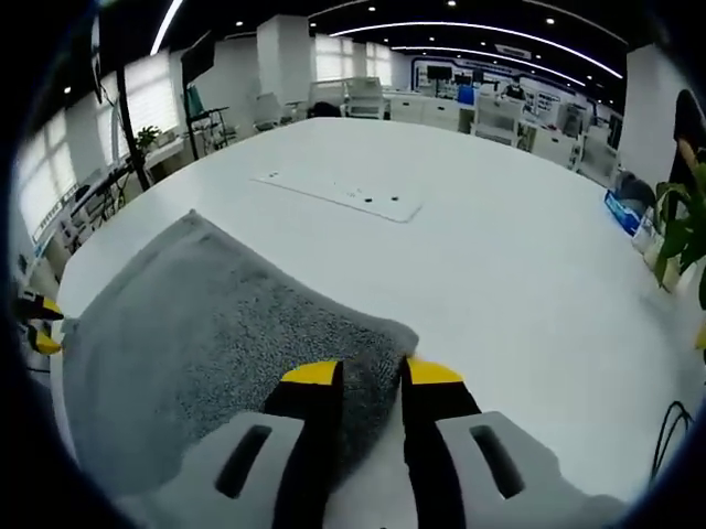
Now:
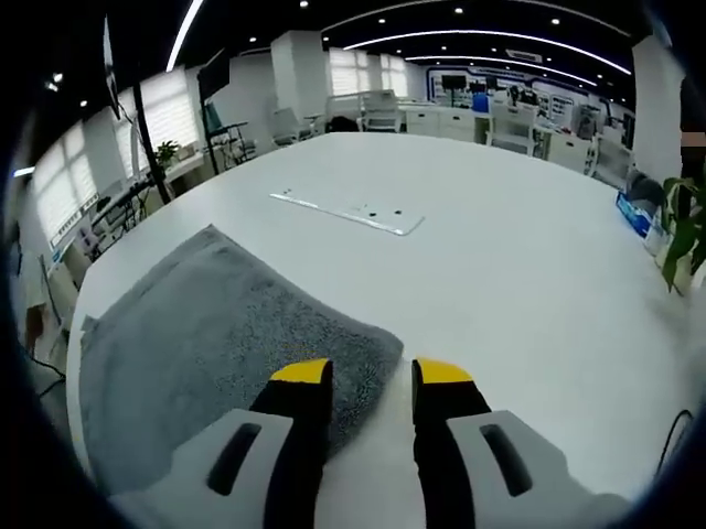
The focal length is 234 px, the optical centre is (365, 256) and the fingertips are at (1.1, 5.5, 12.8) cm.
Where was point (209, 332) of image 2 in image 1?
[197, 330]
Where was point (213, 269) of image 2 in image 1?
[197, 258]
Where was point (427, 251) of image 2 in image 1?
[427, 239]
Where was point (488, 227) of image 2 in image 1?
[485, 217]
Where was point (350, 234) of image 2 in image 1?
[343, 220]
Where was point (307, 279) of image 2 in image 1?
[303, 269]
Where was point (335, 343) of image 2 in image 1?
[344, 341]
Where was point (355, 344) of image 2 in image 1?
[366, 340]
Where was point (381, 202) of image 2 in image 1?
[374, 187]
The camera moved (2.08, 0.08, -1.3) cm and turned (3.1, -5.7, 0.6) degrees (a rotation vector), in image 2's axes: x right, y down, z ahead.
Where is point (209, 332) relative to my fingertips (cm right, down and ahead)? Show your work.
In image 1: (197, 330)
Lens distortion: significant, but it mostly cancels in the depth
With the camera's turn undone = (197, 330) rotated by (-3.1, 5.7, -0.6) degrees = (228, 341)
Disparity in x = 228 − 209 = 19 px
Pixels from centre = 228 − 365 = -137 px
Depth = (focal length × move right − pixels from centre × move ahead) ÷ disparity = (234 × 2.08 − (-137) × (-1.3)) ÷ 19 = (486.72 − 178.1) ÷ 19 = 308.62 ÷ 19 = 16.2 cm
Right of the camera ≈ -13.6 cm
Down from the camera ≈ 6.7 cm
Offset = (right, down, depth) − fingertips = (-13.6, 6.7, 16.2) − (1.1, 5.5, 12.8) = (-14.7, 1.2, 3.4) cm
Between the fingers? no
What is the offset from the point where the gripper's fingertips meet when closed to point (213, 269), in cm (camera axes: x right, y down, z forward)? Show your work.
In image 1: (197, 258)
Lens distortion: too large to triangulate
Estimated depth ≈ 24.6 cm
Right of the camera ≈ -19.0 cm
Down from the camera ≈ 1.6 cm
Offset = (right, down, depth) − fingertips = (-19.0, 1.6, 24.6) − (1.1, 5.5, 12.8) = (-20.1, -3.9, 11.8) cm
Between the fingers? no
